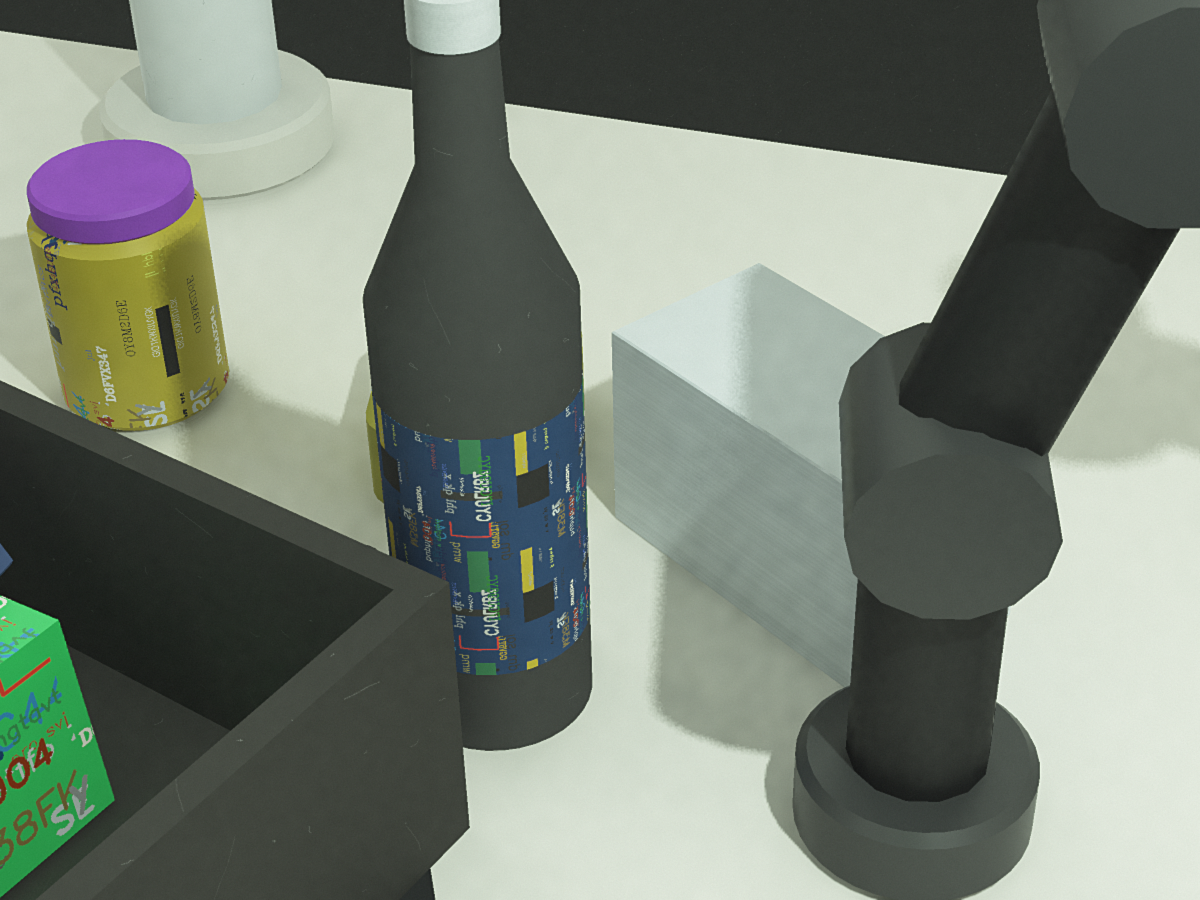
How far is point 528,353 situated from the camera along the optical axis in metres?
0.699

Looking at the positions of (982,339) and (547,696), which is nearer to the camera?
(982,339)

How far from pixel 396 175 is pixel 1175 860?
0.610m

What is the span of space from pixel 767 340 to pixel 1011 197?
0.251 metres

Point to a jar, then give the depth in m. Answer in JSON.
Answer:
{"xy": [127, 283], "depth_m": 0.923}

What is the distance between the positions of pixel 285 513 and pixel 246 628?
0.191 ft

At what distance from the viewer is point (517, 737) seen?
2.625 feet

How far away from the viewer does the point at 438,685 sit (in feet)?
2.350

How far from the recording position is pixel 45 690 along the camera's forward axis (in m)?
0.733

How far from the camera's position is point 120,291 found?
92.5cm

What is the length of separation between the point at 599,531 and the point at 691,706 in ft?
0.383

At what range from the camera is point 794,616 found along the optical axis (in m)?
0.834

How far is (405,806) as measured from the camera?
0.725m

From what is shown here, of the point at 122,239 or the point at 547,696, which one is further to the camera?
the point at 122,239

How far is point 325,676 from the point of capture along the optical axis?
663 mm

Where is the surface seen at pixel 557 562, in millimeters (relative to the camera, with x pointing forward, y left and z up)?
(761, 16, -41)

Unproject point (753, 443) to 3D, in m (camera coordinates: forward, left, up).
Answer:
(0.808, -0.060, 0.003)

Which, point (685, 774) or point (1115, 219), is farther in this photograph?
point (685, 774)
